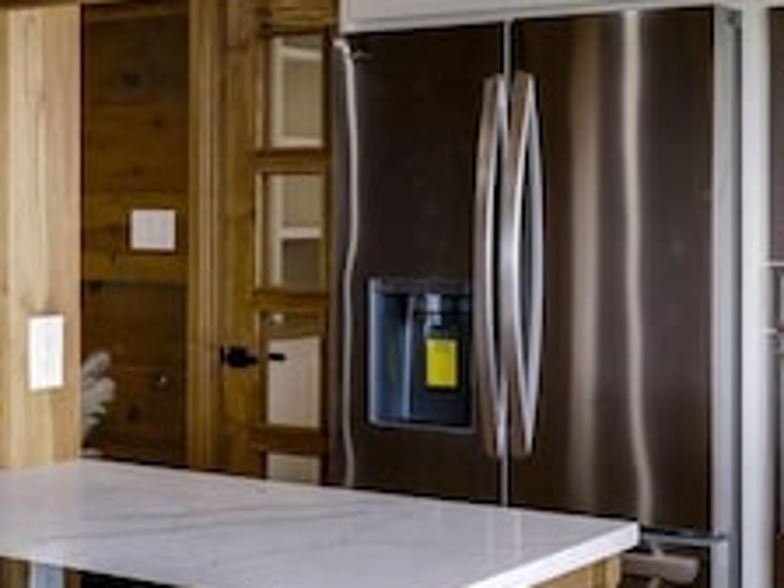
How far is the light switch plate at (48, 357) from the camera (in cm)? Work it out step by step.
Opposite edges: (46, 313), (46, 392)
Real span: about 11.9 cm
Span in pixels = 392 - 313 = 79 px
Focal length: about 1700 px
Depth = focal length * real span / span in pixels = 1700 * 11.9 / 79 = 256.1 cm
